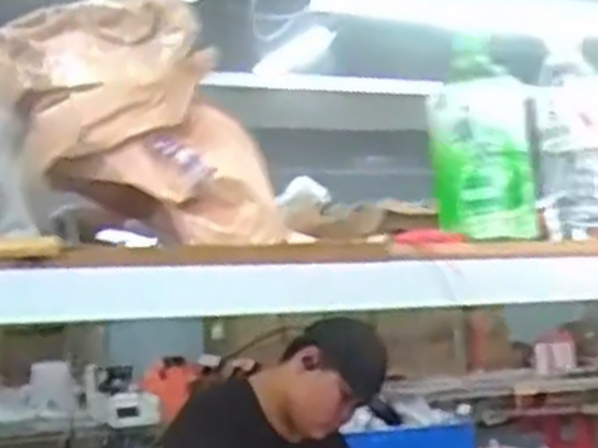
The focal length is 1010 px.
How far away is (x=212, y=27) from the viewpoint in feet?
5.583

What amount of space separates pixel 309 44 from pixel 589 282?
0.950 meters

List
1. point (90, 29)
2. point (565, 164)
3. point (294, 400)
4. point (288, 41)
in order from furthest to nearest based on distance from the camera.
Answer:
point (294, 400)
point (288, 41)
point (565, 164)
point (90, 29)

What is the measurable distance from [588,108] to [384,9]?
950 millimetres

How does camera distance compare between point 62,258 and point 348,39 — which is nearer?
point 62,258

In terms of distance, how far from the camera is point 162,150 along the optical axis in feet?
2.924

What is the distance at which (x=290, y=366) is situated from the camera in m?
2.016

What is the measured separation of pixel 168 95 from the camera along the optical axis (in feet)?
3.004

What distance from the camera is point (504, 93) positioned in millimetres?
1008

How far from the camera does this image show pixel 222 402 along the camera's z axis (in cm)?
199.0

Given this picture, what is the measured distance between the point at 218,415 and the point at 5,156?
1191 millimetres

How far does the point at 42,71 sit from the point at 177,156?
143 mm

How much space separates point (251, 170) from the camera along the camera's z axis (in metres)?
0.913

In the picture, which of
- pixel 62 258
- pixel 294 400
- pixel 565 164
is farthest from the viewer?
pixel 294 400

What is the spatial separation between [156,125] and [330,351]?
118.7 centimetres

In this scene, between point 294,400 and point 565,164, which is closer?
point 565,164

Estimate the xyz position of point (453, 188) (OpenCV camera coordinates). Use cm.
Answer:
(14.3, -3.4, 96.4)

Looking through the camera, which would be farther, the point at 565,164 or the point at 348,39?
the point at 348,39

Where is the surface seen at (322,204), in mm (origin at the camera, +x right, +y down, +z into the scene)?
(28, -23, 1210)

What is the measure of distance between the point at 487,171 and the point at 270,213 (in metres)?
0.210

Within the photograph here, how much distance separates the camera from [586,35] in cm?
211.6

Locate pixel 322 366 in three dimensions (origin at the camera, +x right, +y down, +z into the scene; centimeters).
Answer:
(4.7, 28.3, 201.8)

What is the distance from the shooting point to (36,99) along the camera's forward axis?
91.2 centimetres
